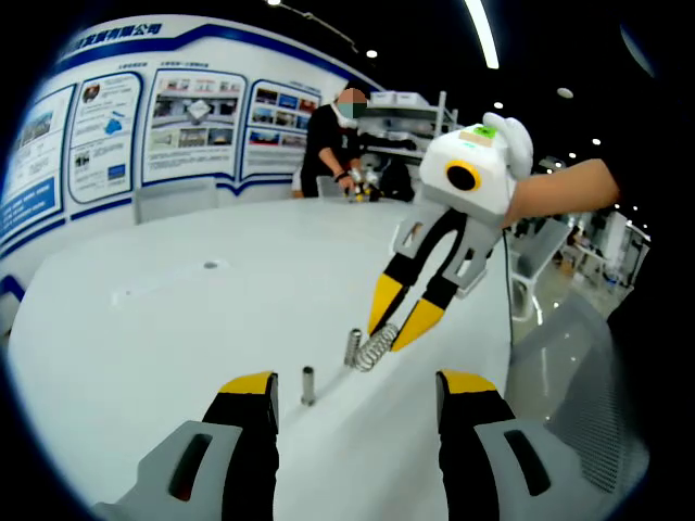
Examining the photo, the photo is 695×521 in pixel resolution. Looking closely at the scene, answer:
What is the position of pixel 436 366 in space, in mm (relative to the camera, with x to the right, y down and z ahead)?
(119, 144, 295)

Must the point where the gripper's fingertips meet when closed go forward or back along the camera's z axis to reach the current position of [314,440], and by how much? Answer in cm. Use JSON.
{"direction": "forward", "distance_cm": 6.4}

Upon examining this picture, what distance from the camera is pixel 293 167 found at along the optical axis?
7.978 ft

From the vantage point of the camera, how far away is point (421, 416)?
218 millimetres

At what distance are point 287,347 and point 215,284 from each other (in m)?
0.217

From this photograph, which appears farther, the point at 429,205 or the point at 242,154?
the point at 242,154

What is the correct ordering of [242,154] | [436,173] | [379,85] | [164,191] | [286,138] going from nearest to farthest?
[436,173]
[164,191]
[242,154]
[286,138]
[379,85]

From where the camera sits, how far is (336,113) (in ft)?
4.588

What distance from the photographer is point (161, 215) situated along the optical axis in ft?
2.345

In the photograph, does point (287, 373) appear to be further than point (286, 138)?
No

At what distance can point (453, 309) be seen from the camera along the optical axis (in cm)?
43.8

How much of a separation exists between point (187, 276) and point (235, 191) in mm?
1955

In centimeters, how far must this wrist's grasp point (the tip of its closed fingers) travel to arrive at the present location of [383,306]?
6.7

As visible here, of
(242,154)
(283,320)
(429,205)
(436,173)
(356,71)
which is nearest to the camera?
(436,173)

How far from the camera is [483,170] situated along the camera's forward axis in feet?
0.406

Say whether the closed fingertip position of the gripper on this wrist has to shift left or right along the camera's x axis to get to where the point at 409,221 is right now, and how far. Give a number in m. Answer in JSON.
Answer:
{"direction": "right", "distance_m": 0.045}

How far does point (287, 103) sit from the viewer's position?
1.961 m

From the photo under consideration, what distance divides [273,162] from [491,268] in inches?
90.49

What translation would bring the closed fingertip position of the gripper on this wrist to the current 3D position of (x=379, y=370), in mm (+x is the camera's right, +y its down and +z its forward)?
(31, 78, 164)

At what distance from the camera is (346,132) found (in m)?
1.487

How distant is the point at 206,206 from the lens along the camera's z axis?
880 mm

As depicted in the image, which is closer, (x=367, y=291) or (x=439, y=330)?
(x=439, y=330)

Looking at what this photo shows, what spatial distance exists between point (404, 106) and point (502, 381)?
2597 mm

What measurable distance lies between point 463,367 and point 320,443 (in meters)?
0.229

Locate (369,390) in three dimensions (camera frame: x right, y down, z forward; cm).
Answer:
(2.0, 15.0, 24.9)

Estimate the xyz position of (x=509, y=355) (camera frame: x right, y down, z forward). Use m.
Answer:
(0.277, 0.158, 0.318)

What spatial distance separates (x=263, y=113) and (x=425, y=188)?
94.72 inches
